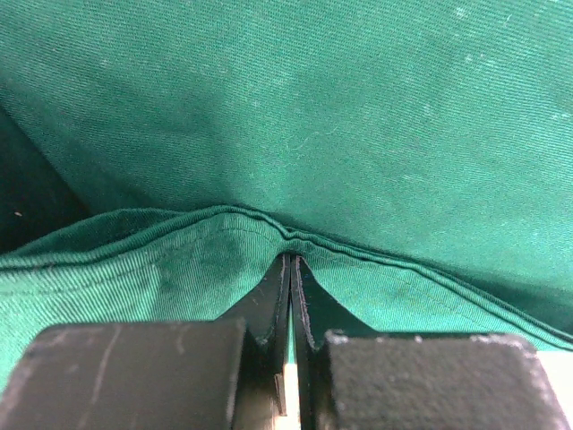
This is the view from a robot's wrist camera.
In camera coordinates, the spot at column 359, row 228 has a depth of 5 in.
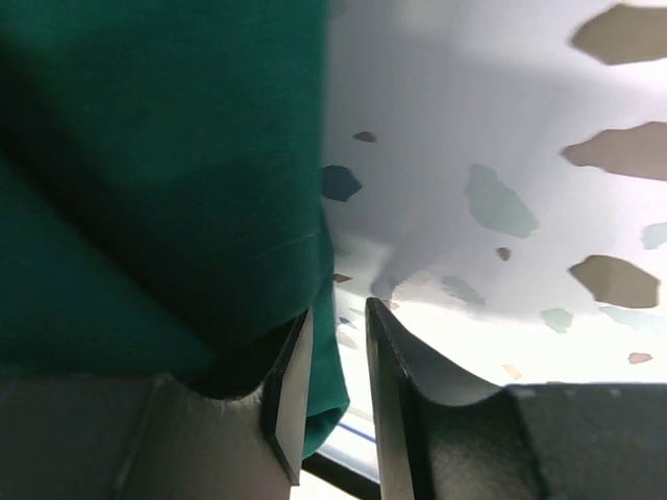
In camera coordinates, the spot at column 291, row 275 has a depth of 5 in.
